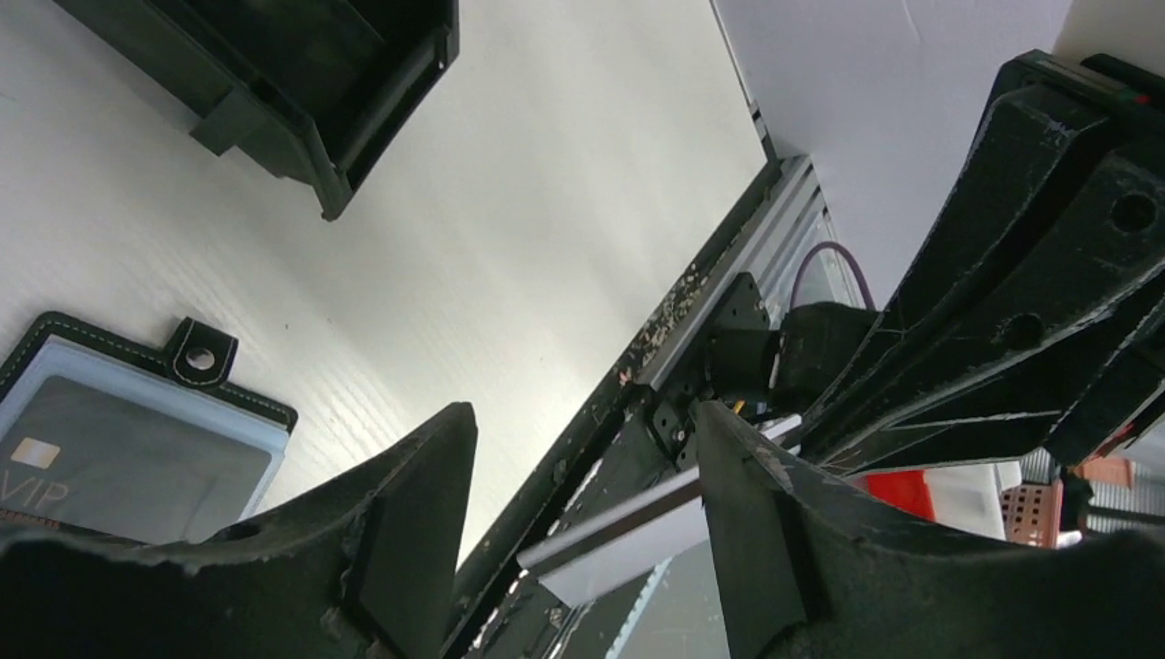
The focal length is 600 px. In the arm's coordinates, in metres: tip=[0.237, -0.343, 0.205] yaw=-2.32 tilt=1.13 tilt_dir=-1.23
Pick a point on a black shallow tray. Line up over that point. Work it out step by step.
Black shallow tray: at (305, 76)
Where the gripper would land: (307, 383)
Gap right in the image ≈ -0.006 m
Gap up in the image ≈ 0.149 m
Image right, in the arm's axes = (cos(yaw), sin(yaw)) = (cos(-2.32), sin(-2.32)) = (-0.681, -0.732)
Image up, in the arm's axes = (-sin(yaw), cos(yaw)) = (0.732, -0.681)
Move = gap right × image right + gap up × image up = -0.006 × (-0.681, -0.732) + 0.149 × (0.732, -0.681) = (0.113, -0.097) m
Goal = tip + move = (0.237, -0.343) + (0.113, -0.097) = (0.350, -0.440) m
Length of the move = √(0.113² + (-0.097)²) = 0.149 m
Lined up to begin with (within 0.02 m)? 0.149 ≥ 0.02, so no
